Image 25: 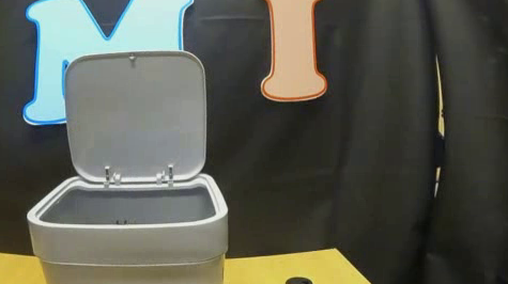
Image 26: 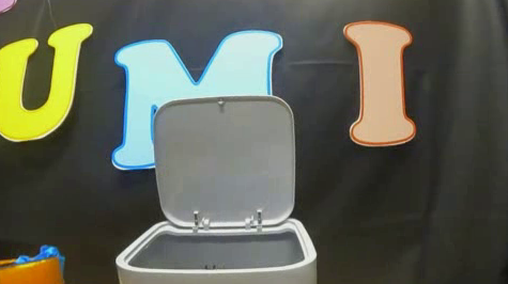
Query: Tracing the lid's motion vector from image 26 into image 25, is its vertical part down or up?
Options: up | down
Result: up
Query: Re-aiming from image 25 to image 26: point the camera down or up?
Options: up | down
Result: up
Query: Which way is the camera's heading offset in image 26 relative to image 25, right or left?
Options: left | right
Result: left
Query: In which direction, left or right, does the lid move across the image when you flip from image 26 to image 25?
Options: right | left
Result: left
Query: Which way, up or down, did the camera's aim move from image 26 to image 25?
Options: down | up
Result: down
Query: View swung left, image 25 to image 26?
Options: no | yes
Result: yes
